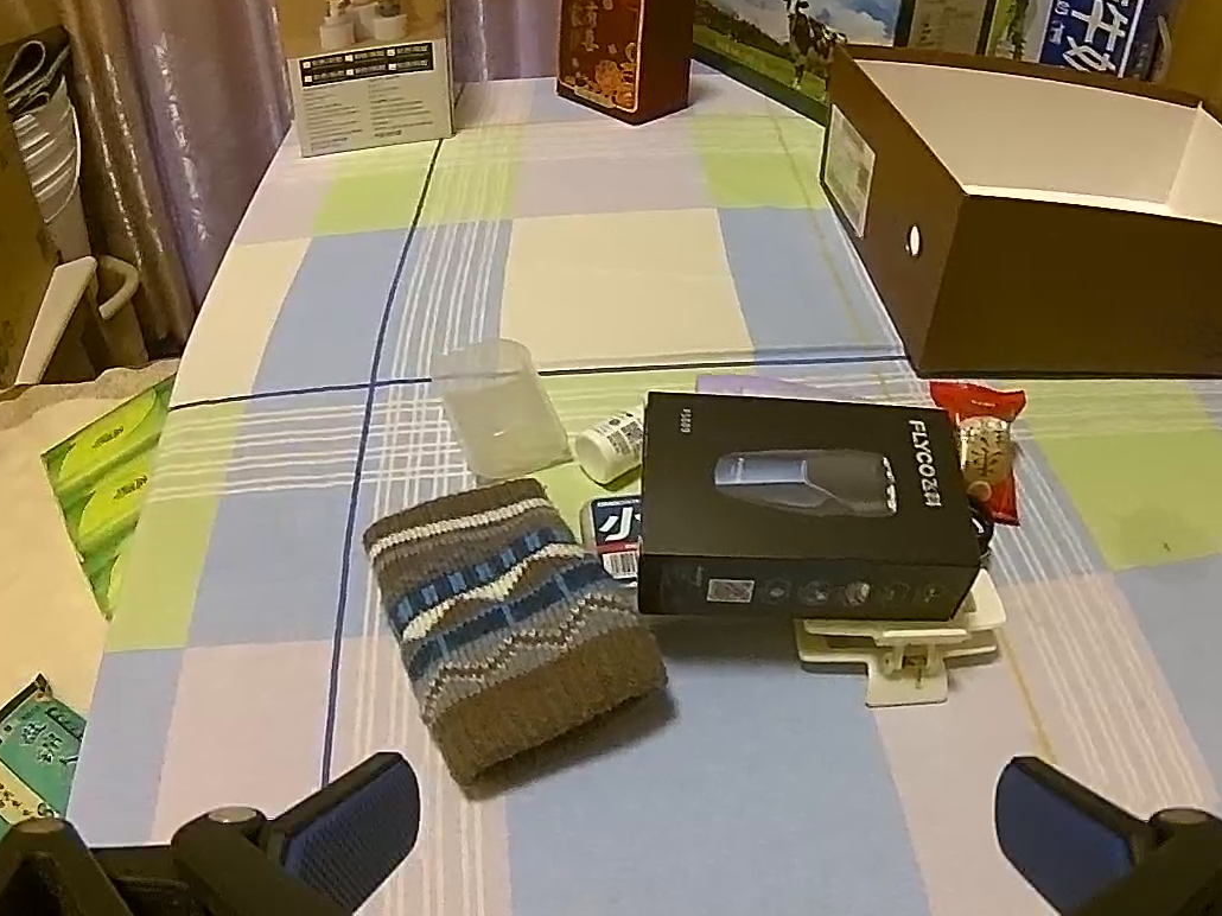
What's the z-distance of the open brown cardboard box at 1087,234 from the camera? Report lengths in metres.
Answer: 0.431 m
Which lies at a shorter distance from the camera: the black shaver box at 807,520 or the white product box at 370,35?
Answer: the black shaver box
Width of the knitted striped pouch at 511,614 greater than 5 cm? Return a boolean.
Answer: true
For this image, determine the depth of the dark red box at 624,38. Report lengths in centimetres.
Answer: 64.2 cm
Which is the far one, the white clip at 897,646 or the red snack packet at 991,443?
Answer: the red snack packet
